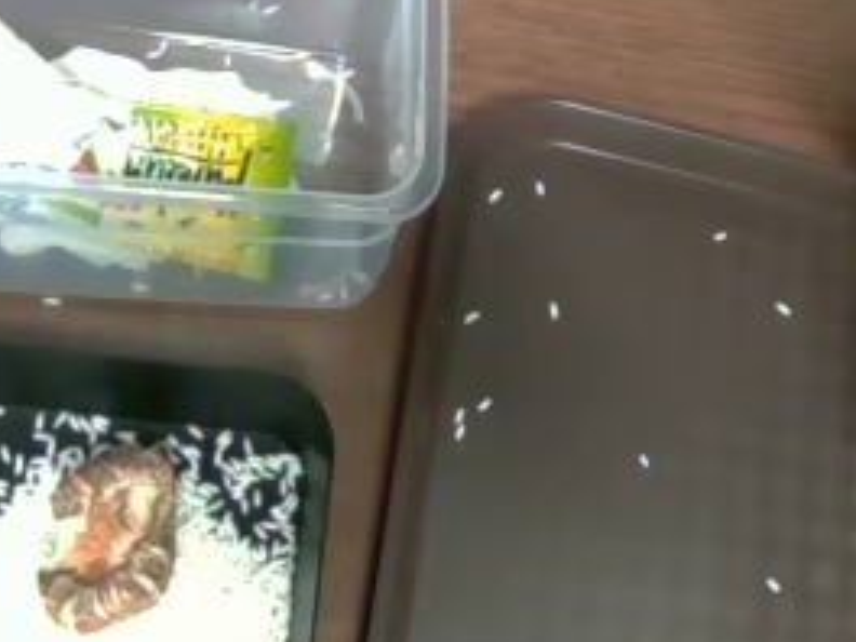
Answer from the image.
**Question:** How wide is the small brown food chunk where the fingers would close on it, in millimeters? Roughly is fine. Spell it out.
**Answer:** Thirty-nine millimetres

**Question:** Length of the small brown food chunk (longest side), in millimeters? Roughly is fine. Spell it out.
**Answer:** Fifty-nine millimetres

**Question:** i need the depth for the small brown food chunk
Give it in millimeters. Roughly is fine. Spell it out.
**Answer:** Three hundred thirty-five millimetres

